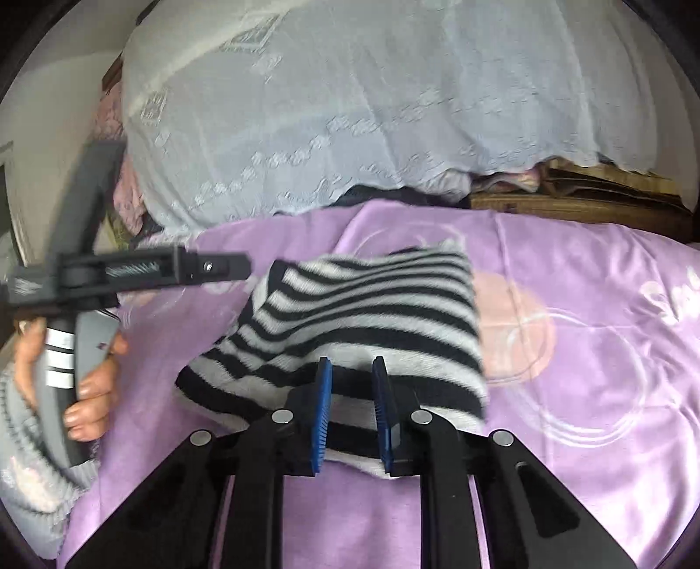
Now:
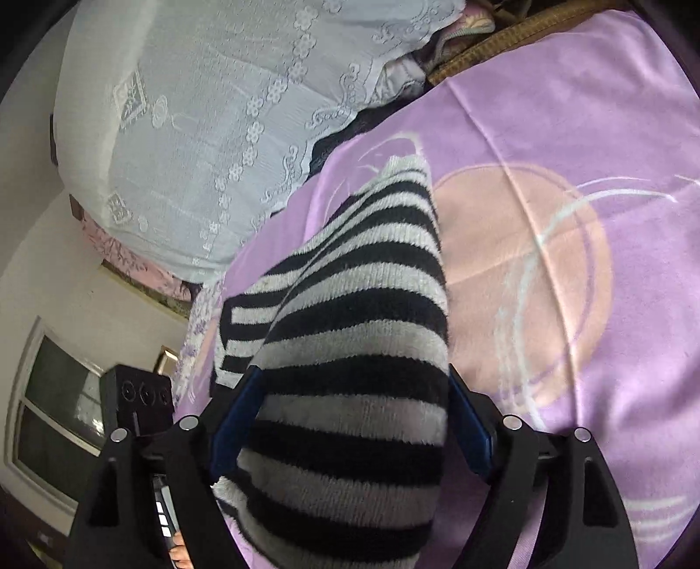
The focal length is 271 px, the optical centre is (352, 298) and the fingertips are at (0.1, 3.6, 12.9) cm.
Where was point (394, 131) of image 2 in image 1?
[444, 221]
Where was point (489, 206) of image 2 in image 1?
[497, 297]
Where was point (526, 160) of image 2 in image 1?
[524, 285]
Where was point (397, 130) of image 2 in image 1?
[447, 223]
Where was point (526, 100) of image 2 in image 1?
[537, 253]
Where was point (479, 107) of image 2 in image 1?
[509, 241]
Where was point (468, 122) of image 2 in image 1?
[498, 247]
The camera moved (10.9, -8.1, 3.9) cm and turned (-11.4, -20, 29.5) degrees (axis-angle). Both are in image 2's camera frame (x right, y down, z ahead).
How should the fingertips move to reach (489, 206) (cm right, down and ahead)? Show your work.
In image 1: (497, 297)
Lens distortion: too large to triangulate
Depth: about 13.2 cm
Right of the camera: about 7.7 cm
Down from the camera: about -5.2 cm
Offset = (right, down, depth) - fingertips = (7.7, -5.2, 13.2) - (0.1, 3.6, 12.9) = (7.6, -8.8, 0.3) cm
Is that point where the fingertips would close? no
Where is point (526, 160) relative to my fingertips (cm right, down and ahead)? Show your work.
In image 1: (524, 285)
Lens distortion: too large to triangulate
Depth: about 11.8 cm
Right of the camera: about 10.2 cm
Down from the camera: about -8.0 cm
Offset = (right, down, depth) - fingertips = (10.2, -8.0, 11.8) - (0.1, 3.6, 12.9) = (10.1, -11.6, -1.1) cm
Is that point where the fingertips would close? no
